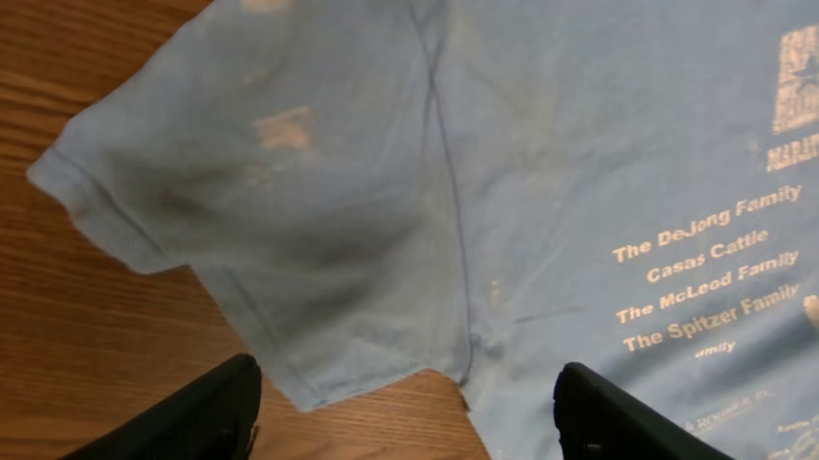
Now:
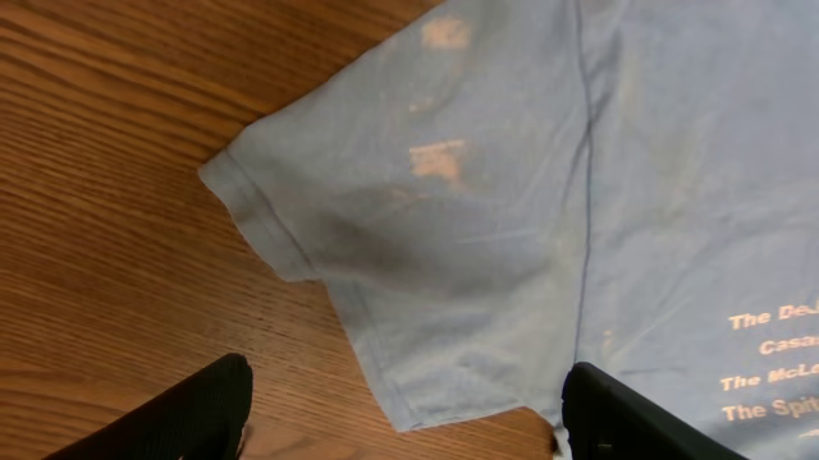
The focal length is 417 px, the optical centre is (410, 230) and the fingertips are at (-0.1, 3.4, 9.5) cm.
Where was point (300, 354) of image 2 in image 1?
[187, 349]
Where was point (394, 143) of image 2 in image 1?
[236, 118]
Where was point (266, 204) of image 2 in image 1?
[105, 198]
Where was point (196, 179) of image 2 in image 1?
[27, 181]
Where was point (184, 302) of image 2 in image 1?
[48, 313]
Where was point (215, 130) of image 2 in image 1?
[40, 128]
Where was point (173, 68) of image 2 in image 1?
out of view
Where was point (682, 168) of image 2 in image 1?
[535, 108]
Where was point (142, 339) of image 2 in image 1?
[9, 359]
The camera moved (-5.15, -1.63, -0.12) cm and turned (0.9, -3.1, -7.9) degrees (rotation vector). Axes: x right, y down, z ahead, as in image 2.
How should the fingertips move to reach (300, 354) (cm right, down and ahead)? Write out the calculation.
Match in image 1: (187, 349)
Lens distortion: small
Without the rotation = (187, 349) rotated by (-0.9, 3.1, 7.9) degrees = (200, 323)
Shift in x = 200 − 300 = -100 px
Pixels from centre = 200 − 410 = -210 px
Depth = (focal length × move right − pixels from centre × move ahead) ÷ shift = (417 × (-5.15) − (-210) × (-0.12)) ÷ (-100) = (-2147.55 − 25.2) ÷ (-100) = -2172.75 ÷ (-100) = 21.7 cm
Right of the camera = (x − centre x) × depth ÷ focal length = (300 − 410) × 21.7 ÷ 417 = -5.7 cm
Down from the camera = (y − centre y) × depth ÷ focal length = (354 − 230) × 21.7 ÷ 417 = 6.5 cm
From the fingertips = (right, down, depth) − fingertips = (-5.7, 6.5, 21.7) − (-0.1, 3.4, 9.5) = (-5.6, 3.1, 12.2) cm
Between the fingers? no
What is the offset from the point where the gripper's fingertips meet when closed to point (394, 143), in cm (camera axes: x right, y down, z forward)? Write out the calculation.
Match in image 1: (236, 118)
Lens distortion: small
Without the rotation = (236, 118) rotated by (-0.9, 3.1, 7.9) degrees = (279, 106)
Shift in x = 279 − 394 = -115 px
Pixels from centre = 279 − 410 = -131 px
Depth = (focal length × move right − pixels from centre × move ahead) ÷ shift = (417 × (-5.15) − (-131) × (-0.12)) ÷ (-115) = (-2147.55 − 15.72) ÷ (-115) = -2163.27 ÷ (-115) = 18.8 cm
Right of the camera = (x − centre x) × depth ÷ focal length = (394 − 410) × 18.8 ÷ 417 = -0.7 cm
Down from the camera = (y − centre y) × depth ÷ focal length = (143 − 230) × 18.8 ÷ 417 = -3.9 cm
From the fingertips = (right, down, depth) − fingertips = (-0.7, -3.9, 18.8) − (-0.1, 3.4, 9.5) = (-0.6, -7.3, 9.3) cm
Between the fingers? no
